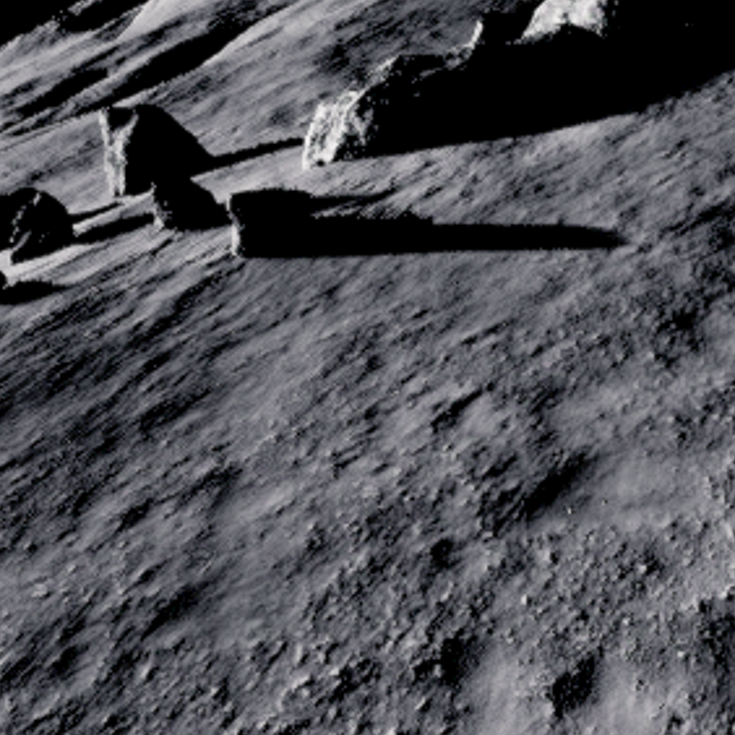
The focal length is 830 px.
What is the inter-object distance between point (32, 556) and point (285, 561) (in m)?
3.58

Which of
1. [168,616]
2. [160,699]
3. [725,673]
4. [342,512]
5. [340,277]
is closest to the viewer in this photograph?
[725,673]

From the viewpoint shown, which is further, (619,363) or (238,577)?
(619,363)

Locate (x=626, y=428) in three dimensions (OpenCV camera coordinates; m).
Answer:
(2.81, 0.68, 9.58)

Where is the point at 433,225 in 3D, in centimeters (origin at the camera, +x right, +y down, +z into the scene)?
(119, -270, 1607)

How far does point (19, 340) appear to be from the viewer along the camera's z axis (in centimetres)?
1669

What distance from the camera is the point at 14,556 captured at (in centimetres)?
1033

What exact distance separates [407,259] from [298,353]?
3.15 m

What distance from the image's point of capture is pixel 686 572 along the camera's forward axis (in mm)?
7729

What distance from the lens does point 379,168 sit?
21465mm

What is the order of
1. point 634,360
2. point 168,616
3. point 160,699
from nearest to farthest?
point 160,699 < point 168,616 < point 634,360

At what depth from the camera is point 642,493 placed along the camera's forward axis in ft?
28.5

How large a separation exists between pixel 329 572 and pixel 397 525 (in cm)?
91

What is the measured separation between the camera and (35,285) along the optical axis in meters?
20.6

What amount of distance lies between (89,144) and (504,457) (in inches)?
2525

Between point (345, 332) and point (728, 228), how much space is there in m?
5.84

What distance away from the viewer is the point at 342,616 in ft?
26.9

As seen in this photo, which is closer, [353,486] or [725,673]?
[725,673]

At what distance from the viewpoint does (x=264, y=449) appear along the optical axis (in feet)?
36.0

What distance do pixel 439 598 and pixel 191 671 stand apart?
2524mm

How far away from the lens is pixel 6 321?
17990 millimetres

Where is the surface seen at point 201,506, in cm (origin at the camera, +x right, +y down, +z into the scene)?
(-210, 174, 1025)
